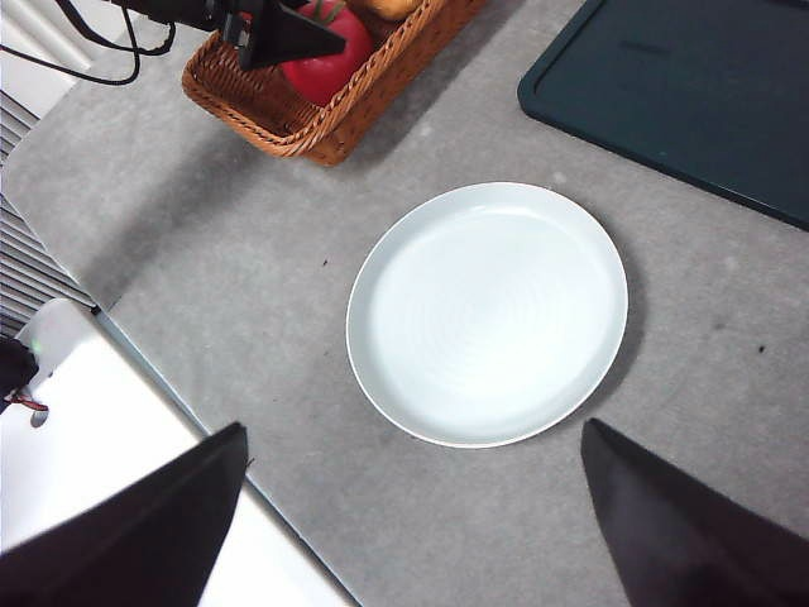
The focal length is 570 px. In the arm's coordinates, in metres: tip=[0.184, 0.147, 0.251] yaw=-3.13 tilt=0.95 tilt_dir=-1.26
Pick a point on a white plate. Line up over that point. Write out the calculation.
White plate: pixel (487, 316)
Where the gripper would land: (574, 552)
Error right in the image ≈ -0.035 m
Error up in the image ≈ 0.144 m
Image right, in the arm's axes = (cos(yaw), sin(yaw)) = (cos(-3.13), sin(-3.13)) = (-1.000, -0.012)
Image up, in the arm's axes = (-sin(yaw), cos(yaw)) = (0.012, -1.000)
Move = error right × image right + error up × image up = -0.035 × (-1.000, -0.012) + 0.144 × (0.012, -1.000) = (0.037, -0.144) m
Goal = tip + move = (0.184, 0.147) + (0.037, -0.144) = (0.221, 0.003) m
Length of the move = √(0.037² + (-0.144)²) = 0.149 m
Lined up already (within 0.02 m)? 0.149 ≥ 0.02, so no
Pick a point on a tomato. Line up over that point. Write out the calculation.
Tomato: pixel (321, 71)
Where the gripper would land: (574, 552)
Error right in the image ≈ -0.143 m
Error up in the image ≈ 0.359 m
Image right, in the arm's axes = (cos(yaw), sin(yaw)) = (cos(-3.13), sin(-3.13)) = (-1.000, -0.012)
Image up, in the arm's axes = (-sin(yaw), cos(yaw)) = (0.012, -1.000)
Move = error right × image right + error up × image up = -0.143 × (-1.000, -0.012) + 0.359 × (0.012, -1.000) = (0.147, -0.357) m
Goal = tip + move = (0.184, 0.147) + (0.147, -0.357) = (0.331, -0.210) m
Length of the move = √(0.147² + (-0.357)²) = 0.386 m
Lined up already (within 0.02 m)? 0.386 ≥ 0.02, so no
